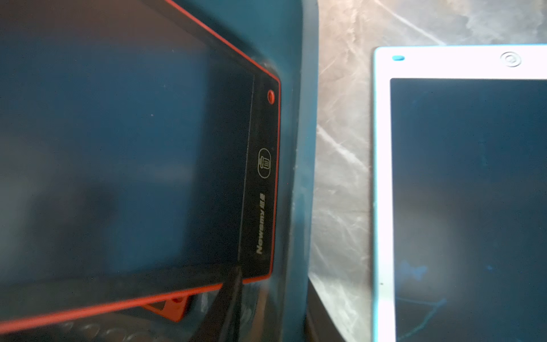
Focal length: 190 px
After the blue-edged white tablet at (x=460, y=100) and the red-framed tablet at (x=139, y=116) trade places, the red-framed tablet at (x=139, y=116) ends up on which side of where it started in the image, left or right?
Answer: right
Which side of the red-framed tablet at (x=139, y=116), left or right in the camera view, faces away from the blue-edged white tablet at (x=460, y=100)?
Answer: left
